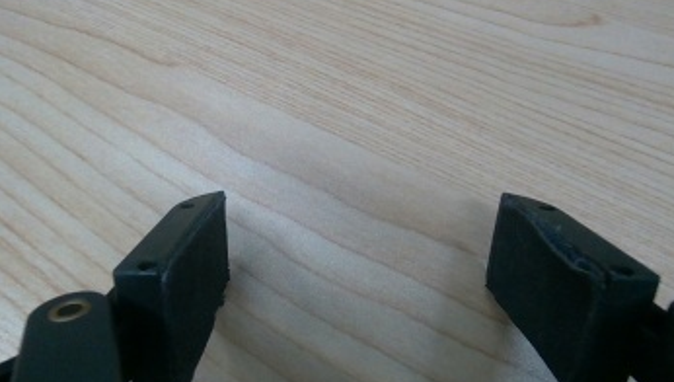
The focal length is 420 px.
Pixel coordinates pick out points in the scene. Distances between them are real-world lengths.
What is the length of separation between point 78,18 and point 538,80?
16.4 cm

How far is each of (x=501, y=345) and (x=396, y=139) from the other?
0.063 m

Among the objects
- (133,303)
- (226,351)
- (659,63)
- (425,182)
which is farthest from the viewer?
(659,63)

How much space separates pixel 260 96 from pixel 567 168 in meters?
0.095

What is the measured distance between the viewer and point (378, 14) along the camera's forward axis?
6.23 inches

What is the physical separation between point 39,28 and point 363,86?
0.393ft

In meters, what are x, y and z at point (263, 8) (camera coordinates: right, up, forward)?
(-0.027, 0.068, 0.158)

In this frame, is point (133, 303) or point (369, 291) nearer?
point (133, 303)

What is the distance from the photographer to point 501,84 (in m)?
0.142

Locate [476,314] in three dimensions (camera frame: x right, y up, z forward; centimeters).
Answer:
(3.4, -3.0, 10.3)

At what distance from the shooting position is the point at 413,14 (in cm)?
15.9

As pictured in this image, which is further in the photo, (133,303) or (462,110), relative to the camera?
(462,110)

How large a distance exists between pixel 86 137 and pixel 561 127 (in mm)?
145

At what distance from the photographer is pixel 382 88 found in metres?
0.139

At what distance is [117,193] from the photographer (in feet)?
0.380

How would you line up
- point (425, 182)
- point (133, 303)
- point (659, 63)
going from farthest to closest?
point (659, 63)
point (425, 182)
point (133, 303)

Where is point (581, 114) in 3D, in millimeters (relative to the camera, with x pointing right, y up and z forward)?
(76, 24, 136)

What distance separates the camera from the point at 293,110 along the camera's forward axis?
134 mm

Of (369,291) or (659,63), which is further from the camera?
(659,63)

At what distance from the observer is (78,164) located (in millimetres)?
120

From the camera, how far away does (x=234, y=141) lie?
12.7cm

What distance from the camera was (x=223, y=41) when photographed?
0.148 m

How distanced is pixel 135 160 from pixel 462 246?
0.096 m
